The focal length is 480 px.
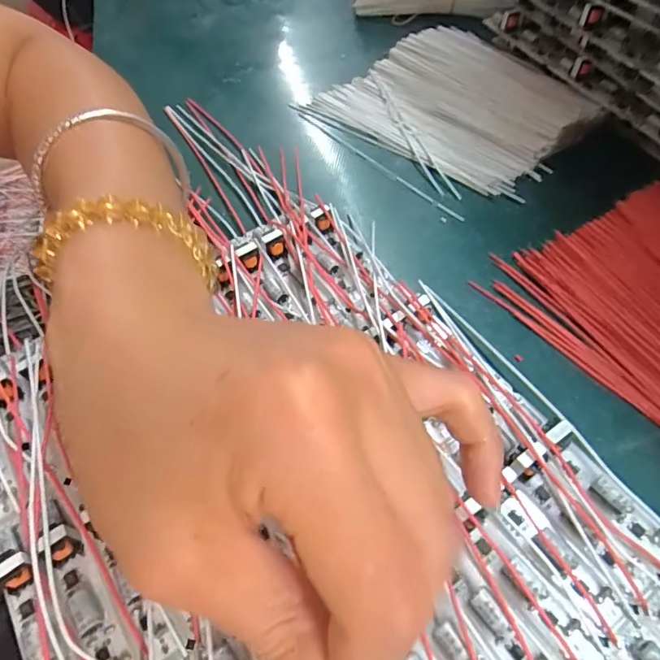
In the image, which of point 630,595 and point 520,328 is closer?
point 630,595

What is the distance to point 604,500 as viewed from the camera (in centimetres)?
16.5

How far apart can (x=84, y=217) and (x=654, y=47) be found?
0.287 m

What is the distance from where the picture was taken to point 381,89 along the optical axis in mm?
321

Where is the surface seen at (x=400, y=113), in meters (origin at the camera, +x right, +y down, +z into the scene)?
(0.046, -0.141, 0.310)

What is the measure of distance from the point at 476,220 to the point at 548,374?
0.305 feet

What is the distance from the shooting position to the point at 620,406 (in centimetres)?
19.1

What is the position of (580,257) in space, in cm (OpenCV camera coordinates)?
(11.8, -3.4, 22.5)

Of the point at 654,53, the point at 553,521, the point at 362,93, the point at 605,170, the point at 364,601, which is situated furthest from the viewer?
the point at 362,93

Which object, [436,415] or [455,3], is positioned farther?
[455,3]

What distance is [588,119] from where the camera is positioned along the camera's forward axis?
0.271 m

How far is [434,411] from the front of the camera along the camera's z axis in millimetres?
134

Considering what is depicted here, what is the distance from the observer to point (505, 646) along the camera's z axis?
0.149 m

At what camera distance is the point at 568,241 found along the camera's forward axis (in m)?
0.230

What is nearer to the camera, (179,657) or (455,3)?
(179,657)

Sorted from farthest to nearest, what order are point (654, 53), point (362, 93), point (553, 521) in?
point (362, 93)
point (654, 53)
point (553, 521)

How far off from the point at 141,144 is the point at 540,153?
21.2cm

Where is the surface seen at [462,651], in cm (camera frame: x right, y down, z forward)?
(3.9, 9.6, 14.2)

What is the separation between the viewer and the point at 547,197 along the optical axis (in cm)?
26.0

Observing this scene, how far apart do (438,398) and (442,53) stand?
0.288 metres

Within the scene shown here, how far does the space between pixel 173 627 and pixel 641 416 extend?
0.187 meters

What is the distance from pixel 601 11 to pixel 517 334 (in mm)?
193

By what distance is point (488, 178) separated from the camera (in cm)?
26.3
